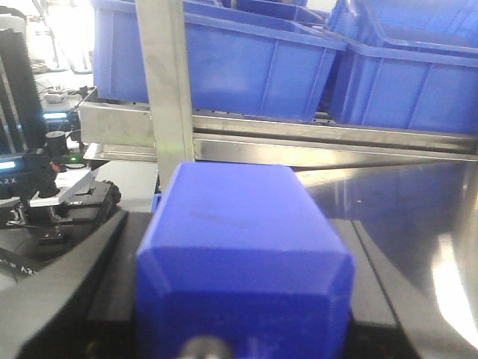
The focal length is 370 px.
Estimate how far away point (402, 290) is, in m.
0.082
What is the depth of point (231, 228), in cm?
7.7
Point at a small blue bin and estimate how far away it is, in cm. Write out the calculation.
Pixel: (387, 87)
Edges: (402, 128), (413, 51)
Size in pixels = sqrt((413 - 402)^2 + (128 - 51)^2) = 78 px
True size: about 14.6 cm
Depth = focal length * true size / size in pixels = 370 * 14.6 / 78 = 69.3 cm
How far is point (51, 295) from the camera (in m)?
0.070
